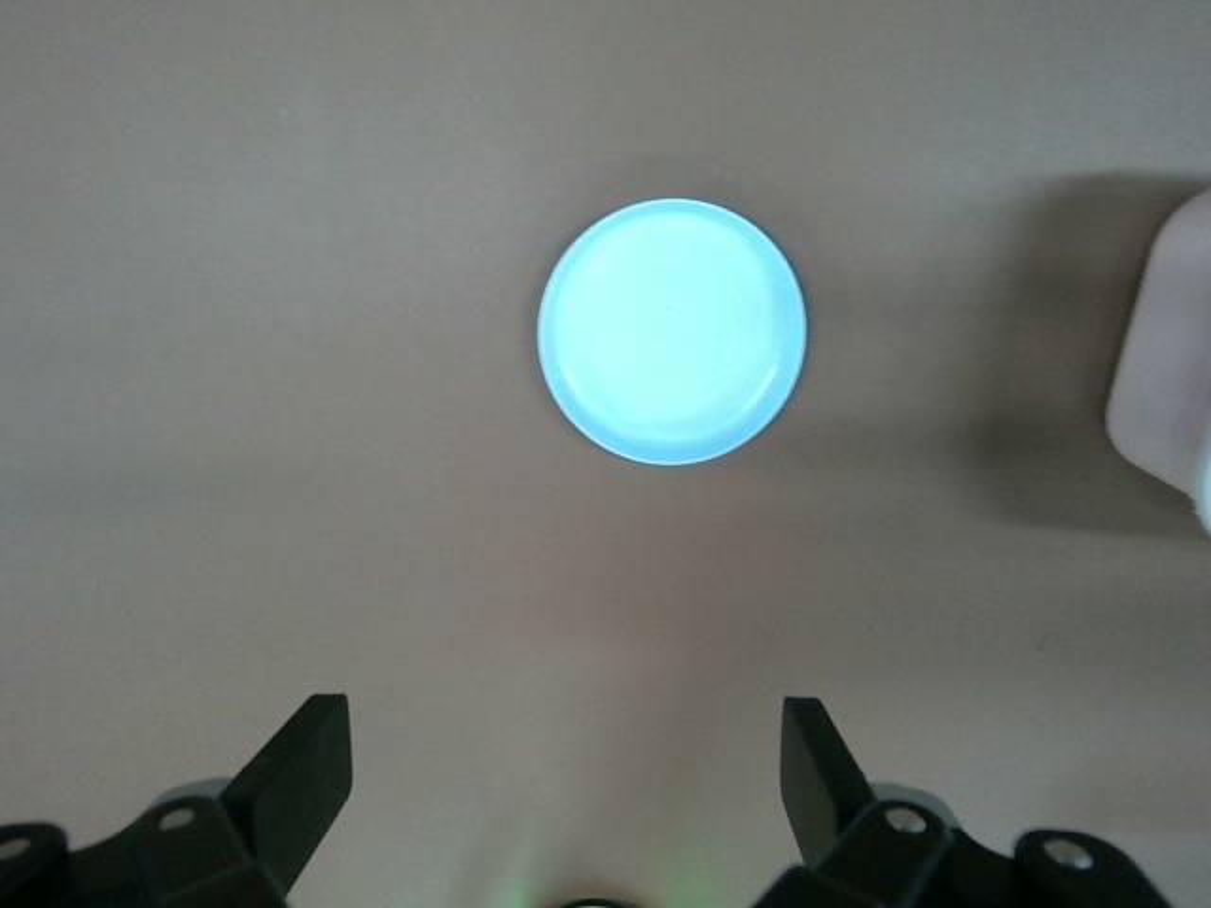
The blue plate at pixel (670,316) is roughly 0.186 meters across.
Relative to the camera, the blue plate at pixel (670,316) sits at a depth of 0.524 meters.
